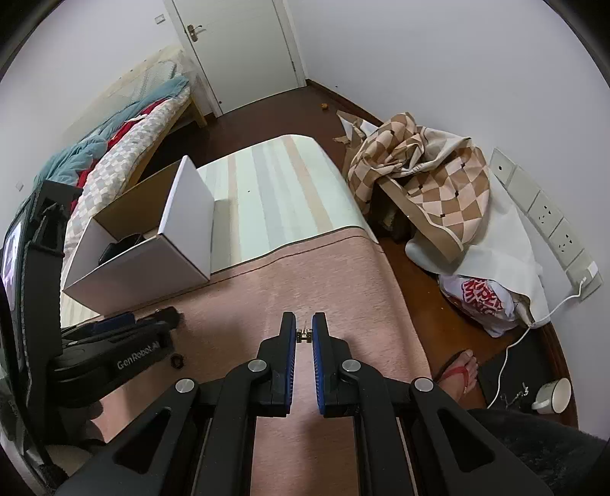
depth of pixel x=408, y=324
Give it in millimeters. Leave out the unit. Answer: 156
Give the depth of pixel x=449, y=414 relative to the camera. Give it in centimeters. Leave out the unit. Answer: 5
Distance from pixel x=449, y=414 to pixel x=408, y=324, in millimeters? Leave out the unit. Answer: 115
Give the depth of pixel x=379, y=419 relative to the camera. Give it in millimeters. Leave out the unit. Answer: 49
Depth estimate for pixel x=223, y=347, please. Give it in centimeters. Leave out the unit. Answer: 16
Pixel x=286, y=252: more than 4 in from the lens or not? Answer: Yes.
